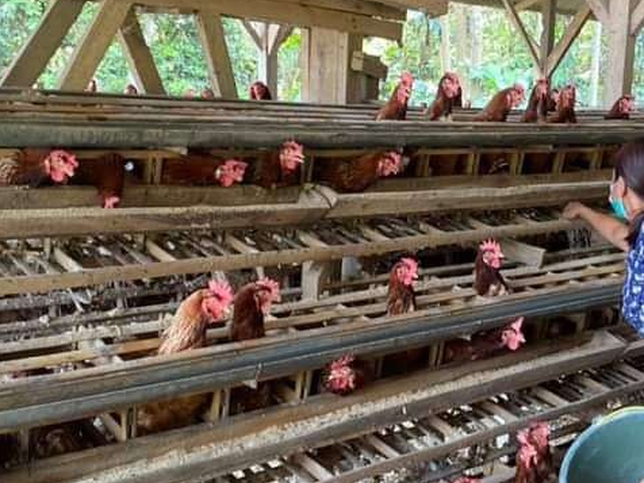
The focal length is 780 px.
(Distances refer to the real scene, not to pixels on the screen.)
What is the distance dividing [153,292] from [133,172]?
2.80 feet

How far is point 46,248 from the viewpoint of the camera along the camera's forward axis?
240 cm

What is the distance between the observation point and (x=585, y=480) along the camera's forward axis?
88.3 inches

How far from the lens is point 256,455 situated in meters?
2.23

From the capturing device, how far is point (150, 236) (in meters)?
2.50

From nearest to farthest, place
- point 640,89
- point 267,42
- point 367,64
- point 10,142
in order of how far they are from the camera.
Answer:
point 10,142 < point 367,64 < point 267,42 < point 640,89

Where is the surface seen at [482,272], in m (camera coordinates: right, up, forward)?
(0.61, -0.12, 2.92)

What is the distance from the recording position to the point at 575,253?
3744mm

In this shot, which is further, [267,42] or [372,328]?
[267,42]

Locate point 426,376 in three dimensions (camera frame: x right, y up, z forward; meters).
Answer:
(0.37, -0.48, 2.76)

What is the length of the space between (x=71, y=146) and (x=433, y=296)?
142 cm

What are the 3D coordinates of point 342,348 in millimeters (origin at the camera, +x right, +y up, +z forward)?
(64, -320, 2342)

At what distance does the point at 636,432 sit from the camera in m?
2.22

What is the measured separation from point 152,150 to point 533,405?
173 cm

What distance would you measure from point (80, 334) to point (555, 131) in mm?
1931

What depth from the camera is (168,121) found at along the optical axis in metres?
2.39

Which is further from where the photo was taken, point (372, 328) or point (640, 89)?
point (640, 89)

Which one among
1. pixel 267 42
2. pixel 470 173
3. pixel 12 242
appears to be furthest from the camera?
pixel 267 42

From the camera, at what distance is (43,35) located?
3.76 metres

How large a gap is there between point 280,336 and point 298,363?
0.15 metres

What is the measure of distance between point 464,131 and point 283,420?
1.24 metres

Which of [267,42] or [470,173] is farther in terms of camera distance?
[267,42]

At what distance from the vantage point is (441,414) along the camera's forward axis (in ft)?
9.43
